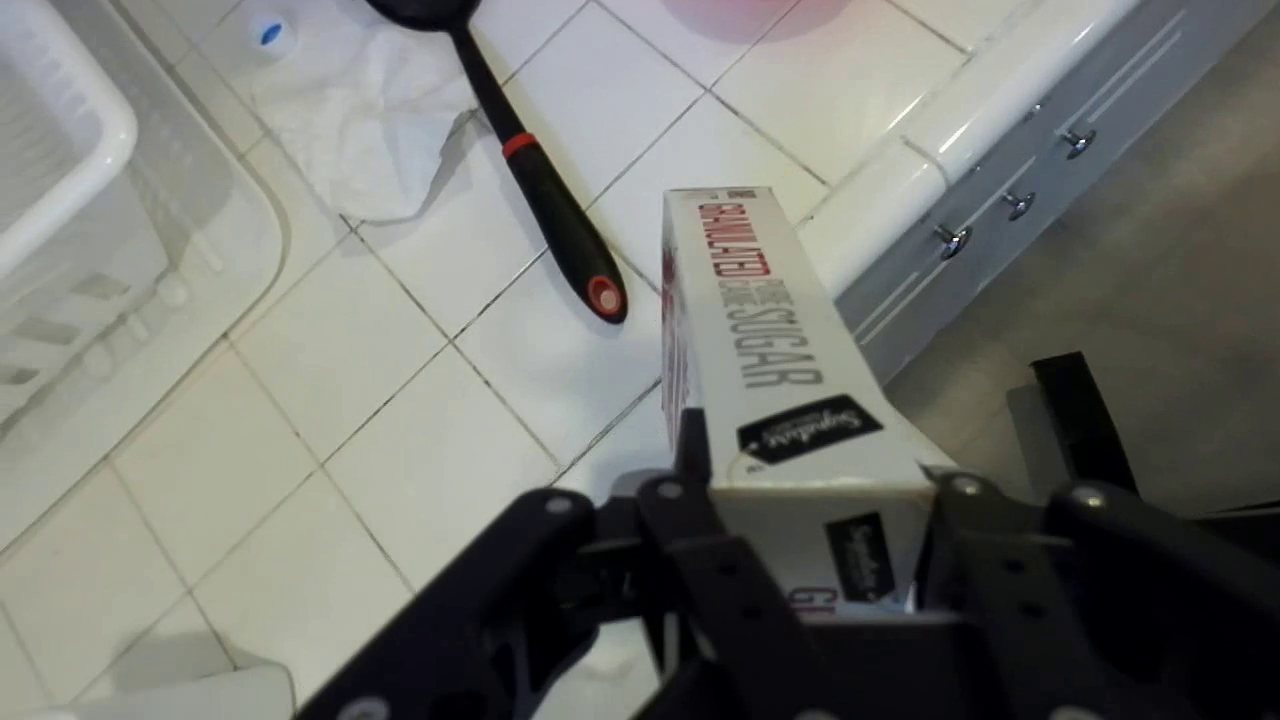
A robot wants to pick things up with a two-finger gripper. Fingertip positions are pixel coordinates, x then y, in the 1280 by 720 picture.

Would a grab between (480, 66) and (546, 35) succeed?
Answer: No

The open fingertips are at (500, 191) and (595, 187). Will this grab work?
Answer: Yes

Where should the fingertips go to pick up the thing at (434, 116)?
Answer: [[504, 190], [563, 149]]

